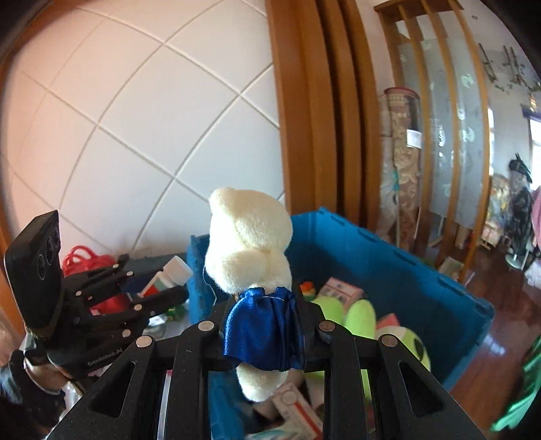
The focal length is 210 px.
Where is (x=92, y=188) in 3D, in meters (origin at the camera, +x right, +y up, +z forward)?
(-0.702, 0.170, 0.612)

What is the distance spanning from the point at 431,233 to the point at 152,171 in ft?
5.46

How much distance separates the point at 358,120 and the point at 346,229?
1.810 ft

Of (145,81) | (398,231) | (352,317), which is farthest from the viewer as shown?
(398,231)

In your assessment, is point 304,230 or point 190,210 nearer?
point 304,230

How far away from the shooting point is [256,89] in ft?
2.32

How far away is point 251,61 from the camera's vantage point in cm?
64.9

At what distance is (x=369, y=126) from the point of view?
768 millimetres

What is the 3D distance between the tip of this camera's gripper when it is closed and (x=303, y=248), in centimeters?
53.9

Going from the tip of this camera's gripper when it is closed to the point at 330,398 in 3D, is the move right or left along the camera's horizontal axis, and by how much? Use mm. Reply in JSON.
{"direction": "right", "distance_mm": 17}

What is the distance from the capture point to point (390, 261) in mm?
378

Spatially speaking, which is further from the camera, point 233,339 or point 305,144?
point 305,144

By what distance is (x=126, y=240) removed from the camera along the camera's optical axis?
29.12 inches

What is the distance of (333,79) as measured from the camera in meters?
0.67

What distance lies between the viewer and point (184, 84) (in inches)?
24.01

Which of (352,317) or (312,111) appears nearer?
(352,317)

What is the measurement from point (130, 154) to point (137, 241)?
36.0 cm

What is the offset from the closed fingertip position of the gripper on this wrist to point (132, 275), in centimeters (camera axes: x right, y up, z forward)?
(-13.1, -0.7, 4.0)

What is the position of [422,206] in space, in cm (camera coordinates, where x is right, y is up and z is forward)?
(98.7, 14.9, 104.7)

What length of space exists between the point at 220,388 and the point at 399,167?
1.16 meters

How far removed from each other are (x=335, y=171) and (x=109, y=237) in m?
0.99

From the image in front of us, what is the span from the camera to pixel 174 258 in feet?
0.57

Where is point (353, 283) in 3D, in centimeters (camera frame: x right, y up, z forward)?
(22.7, -13.8, 50.2)

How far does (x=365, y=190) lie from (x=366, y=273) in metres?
0.58

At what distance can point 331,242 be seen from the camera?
1.902ft

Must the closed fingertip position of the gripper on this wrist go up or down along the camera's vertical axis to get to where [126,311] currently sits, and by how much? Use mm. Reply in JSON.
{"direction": "down", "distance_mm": 26}

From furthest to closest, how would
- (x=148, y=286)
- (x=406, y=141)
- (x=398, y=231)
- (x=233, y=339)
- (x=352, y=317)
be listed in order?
(x=398, y=231), (x=406, y=141), (x=352, y=317), (x=148, y=286), (x=233, y=339)
